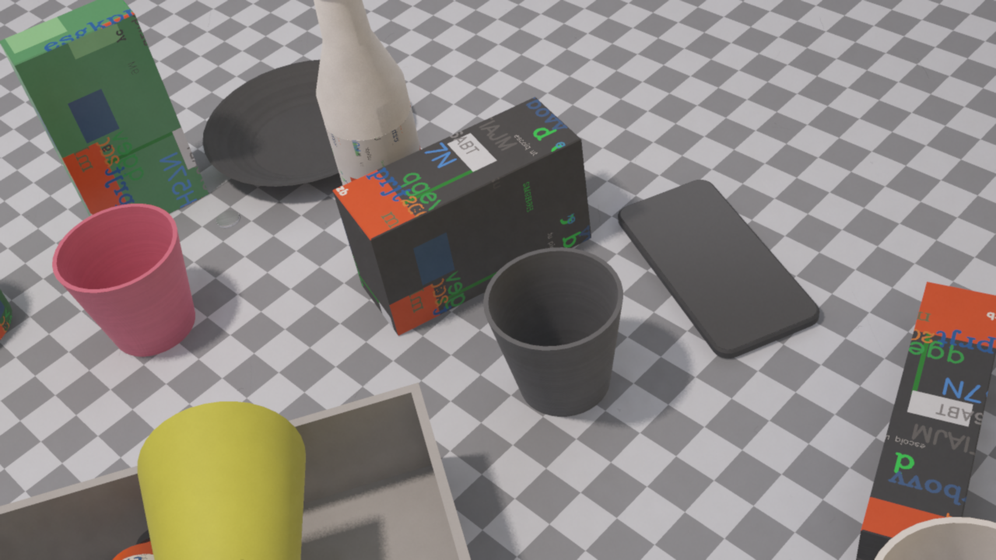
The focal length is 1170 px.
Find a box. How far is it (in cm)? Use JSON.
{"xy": [106, 108], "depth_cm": 85.0}
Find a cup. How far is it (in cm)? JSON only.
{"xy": [555, 316], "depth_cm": 76.3}
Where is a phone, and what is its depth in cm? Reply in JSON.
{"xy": [717, 269], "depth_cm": 80.2}
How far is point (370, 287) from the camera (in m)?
0.82
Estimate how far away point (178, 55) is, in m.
1.09
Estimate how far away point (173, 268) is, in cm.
78.9
